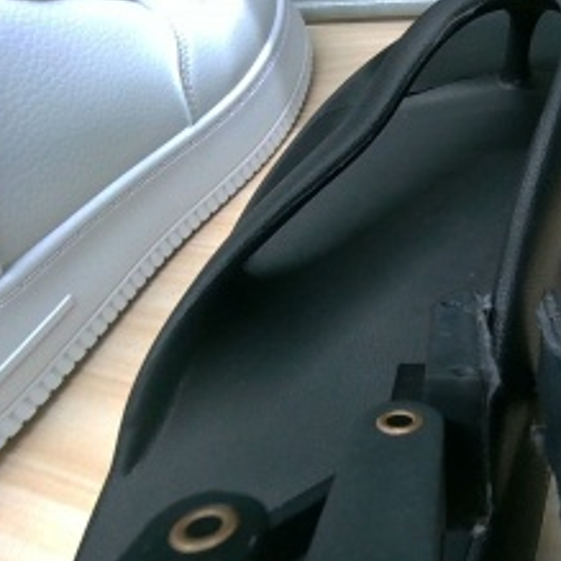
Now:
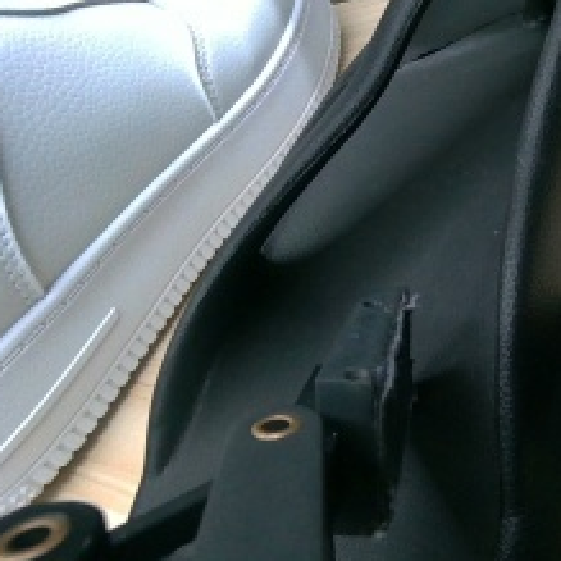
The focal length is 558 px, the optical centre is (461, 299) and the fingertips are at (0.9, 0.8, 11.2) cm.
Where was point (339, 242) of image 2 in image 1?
[317, 263]
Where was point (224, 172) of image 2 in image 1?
[192, 174]
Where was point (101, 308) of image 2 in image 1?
[58, 293]
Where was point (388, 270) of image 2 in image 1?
[368, 295]
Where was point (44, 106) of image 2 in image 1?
[27, 89]
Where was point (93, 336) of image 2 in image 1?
[45, 321]
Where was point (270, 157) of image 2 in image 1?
[237, 165]
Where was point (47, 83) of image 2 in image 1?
[32, 67]
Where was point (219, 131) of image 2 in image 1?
[193, 134]
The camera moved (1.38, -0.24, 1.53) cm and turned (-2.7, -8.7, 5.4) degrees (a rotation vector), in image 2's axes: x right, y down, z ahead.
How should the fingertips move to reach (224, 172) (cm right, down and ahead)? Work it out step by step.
Match in image 1: (192, 174)
Lens distortion: small
Without the rotation = (192, 174) rotated by (2.7, 8.7, -5.4) degrees = (277, 175)
Disparity in x = 277 - 224 = 53 px
Pixels from centre = 277 - 461 = -184 px
Depth = (focal length · move right - pixels from centre · move ahead) / disparity = (558 · 1.38 - (-184) · 1.53) / 53 = (770.04 - (-281.52)) / 53 = 1051.56 / 53 = 19.8 cm
Right of the camera = (x - centre x) · depth / focal length = (224 - 461) · 19.8 / 558 = -8.4 cm
Down from the camera = (y - centre y) · depth / focal length = (172 - 299) · 19.8 / 558 = -4.5 cm
Offset = (right, down, depth) - fingertips = (-8.4, -4.5, 19.8) - (0.9, 0.8, 11.2) = (-9.3, -5.3, 8.6) cm
If I closed now, would that point be between the fingertips? no
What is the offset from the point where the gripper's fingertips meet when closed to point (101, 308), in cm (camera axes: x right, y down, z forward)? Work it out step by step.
Match in image 1: (58, 293)
Lens distortion: small
Without the rotation = (58, 293) rotated by (2.7, 8.7, -5.4) degrees = (175, 299)
Disparity in x = 175 - 101 = 74 px
Pixels from centre = 175 - 461 = -286 px
Depth = (focal length · move right - pixels from centre · move ahead) / disparity = (558 · 1.38 - (-286) · 1.53) / 74 = (770.04 - (-437.58)) / 74 = 1207.62 / 74 = 16.3 cm
Right of the camera = (x - centre x) · depth / focal length = (101 - 461) · 16.3 / 558 = -10.5 cm
Down from the camera = (y - centre y) · depth / focal length = (308 - 299) · 16.3 / 558 = 0.3 cm
Offset = (right, down, depth) - fingertips = (-10.5, 0.3, 16.3) - (0.9, 0.8, 11.2) = (-11.4, -0.5, 5.1) cm
If I closed now, would that point be between the fingertips? no
